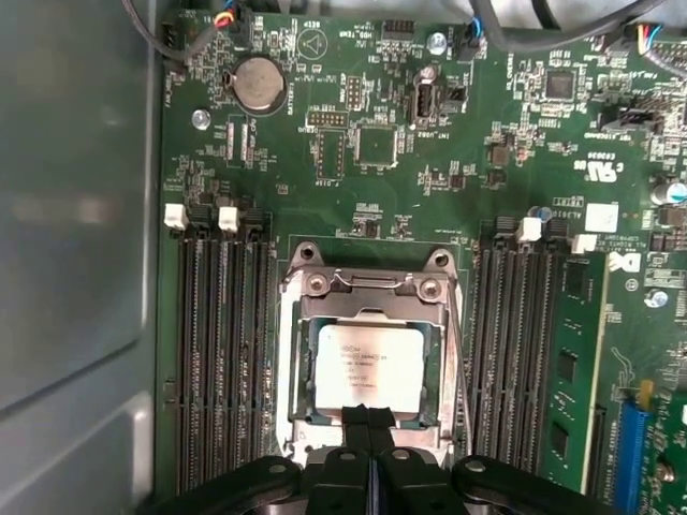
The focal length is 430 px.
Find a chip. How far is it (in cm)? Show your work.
Pixel: (559, 79)
Opposite edges: (545, 85), (573, 85)
Size in the image = 573 − 545 = 28 px
Real size ≈ 1.2 cm
Depth = focal length × real size ÷ size in the image = 430 × 1.2 ÷ 28 = 18.4 cm
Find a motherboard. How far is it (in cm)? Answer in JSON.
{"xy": [425, 224], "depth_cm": 18.1}
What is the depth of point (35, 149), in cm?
11.1
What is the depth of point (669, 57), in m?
0.176
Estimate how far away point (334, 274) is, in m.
0.177
